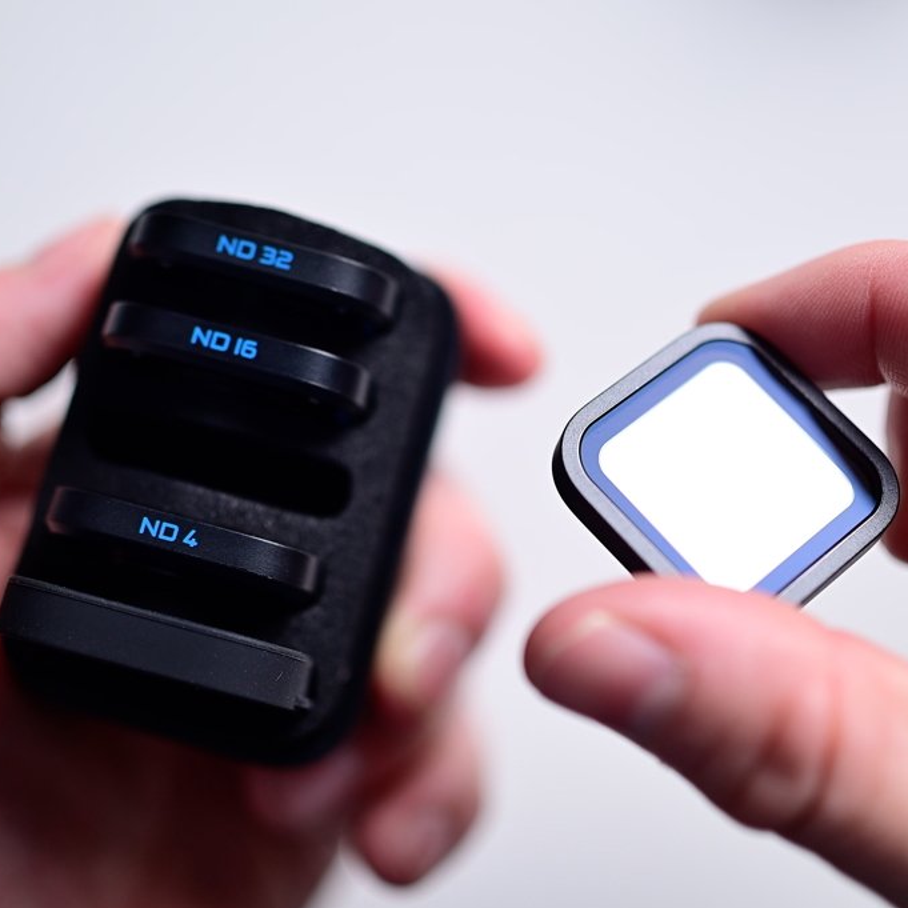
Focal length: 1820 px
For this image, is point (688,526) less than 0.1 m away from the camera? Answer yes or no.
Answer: no
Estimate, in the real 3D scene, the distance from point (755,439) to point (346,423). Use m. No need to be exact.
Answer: 0.05 m
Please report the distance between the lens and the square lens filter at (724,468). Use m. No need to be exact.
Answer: 0.22 m
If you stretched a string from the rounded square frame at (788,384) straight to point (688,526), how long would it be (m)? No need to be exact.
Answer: 0.03 m
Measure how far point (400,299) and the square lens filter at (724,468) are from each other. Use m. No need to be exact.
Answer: 0.05 m
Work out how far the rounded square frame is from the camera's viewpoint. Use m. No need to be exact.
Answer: 0.23 m
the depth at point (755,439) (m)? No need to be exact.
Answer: 0.22 m
